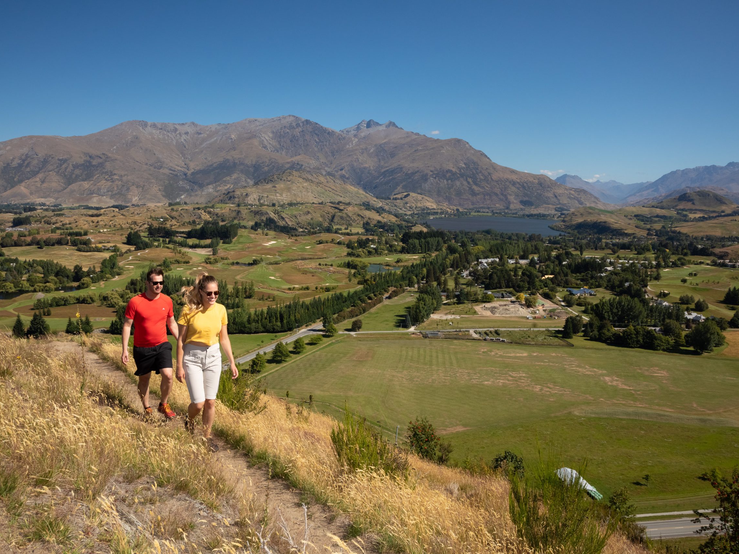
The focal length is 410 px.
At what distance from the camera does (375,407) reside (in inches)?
1953

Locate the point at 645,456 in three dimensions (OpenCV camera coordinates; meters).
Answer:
(26.00, 17.05, 39.72)

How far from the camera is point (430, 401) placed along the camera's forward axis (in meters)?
52.7

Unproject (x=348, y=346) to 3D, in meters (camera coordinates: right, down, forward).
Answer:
(-3.94, 12.93, 75.95)

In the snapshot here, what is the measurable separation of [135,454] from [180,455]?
0.52 metres

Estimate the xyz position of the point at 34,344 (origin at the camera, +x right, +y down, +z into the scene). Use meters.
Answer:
(-9.72, 1.99, 11.65)

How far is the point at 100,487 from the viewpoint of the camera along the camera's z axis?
4261mm

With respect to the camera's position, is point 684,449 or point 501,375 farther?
point 501,375

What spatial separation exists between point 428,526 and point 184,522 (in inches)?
100

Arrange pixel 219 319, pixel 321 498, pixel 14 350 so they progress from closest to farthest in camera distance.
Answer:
pixel 321 498, pixel 219 319, pixel 14 350

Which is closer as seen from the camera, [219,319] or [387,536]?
[387,536]

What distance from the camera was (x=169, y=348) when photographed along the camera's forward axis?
7834 millimetres

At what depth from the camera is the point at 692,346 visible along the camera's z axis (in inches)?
3100

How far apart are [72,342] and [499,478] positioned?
51.1ft

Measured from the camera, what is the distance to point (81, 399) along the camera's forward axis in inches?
251

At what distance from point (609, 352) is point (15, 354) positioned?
83763mm

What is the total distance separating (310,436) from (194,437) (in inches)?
106

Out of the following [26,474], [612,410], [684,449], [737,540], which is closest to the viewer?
[26,474]

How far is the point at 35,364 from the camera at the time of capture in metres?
8.45

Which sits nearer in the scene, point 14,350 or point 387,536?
point 387,536

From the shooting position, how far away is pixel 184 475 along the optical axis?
4777 mm

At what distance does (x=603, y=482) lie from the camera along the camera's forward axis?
3470cm

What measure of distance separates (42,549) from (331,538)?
8.63 ft
